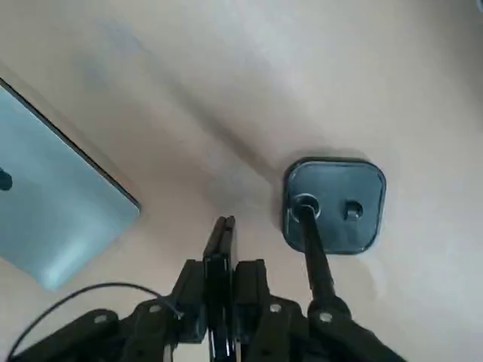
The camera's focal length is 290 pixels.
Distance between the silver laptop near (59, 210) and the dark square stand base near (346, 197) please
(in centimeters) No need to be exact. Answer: 37
